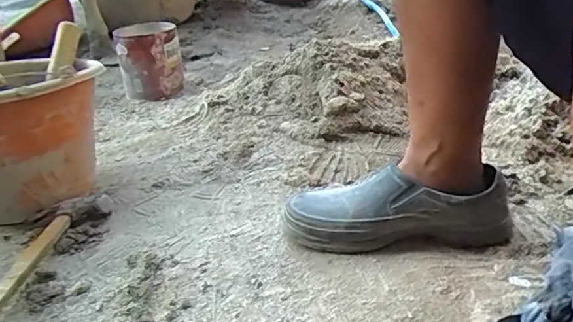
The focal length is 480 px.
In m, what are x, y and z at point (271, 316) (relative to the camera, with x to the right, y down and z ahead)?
(-0.016, 0.165, 0.507)

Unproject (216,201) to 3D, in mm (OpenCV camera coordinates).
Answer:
(-104, 60, 710)

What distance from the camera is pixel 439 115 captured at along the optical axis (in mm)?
522

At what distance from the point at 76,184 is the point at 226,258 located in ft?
0.99

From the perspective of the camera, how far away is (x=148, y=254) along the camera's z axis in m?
0.60

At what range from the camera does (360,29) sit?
1584 mm

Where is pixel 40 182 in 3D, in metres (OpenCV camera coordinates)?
(-0.349, 0.031, 0.670)

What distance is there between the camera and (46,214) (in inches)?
26.83

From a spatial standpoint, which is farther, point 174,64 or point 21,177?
point 174,64

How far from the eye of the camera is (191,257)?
59.0 centimetres

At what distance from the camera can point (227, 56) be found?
1546 millimetres

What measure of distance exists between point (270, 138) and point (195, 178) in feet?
0.49

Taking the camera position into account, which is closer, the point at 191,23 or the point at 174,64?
the point at 174,64

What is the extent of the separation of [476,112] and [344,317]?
0.26 m

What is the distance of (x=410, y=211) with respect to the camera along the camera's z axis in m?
0.55

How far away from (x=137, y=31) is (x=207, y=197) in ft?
2.04

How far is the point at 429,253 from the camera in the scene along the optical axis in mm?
562

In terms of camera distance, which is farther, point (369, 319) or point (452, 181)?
point (452, 181)

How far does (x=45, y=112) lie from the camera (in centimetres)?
63.9

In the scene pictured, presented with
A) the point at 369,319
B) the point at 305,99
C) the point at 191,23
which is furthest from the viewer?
the point at 191,23

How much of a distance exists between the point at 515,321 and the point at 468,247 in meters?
0.14

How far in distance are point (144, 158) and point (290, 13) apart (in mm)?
1233

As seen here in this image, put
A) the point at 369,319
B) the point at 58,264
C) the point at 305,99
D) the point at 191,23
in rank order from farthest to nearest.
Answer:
the point at 191,23 > the point at 305,99 > the point at 58,264 > the point at 369,319
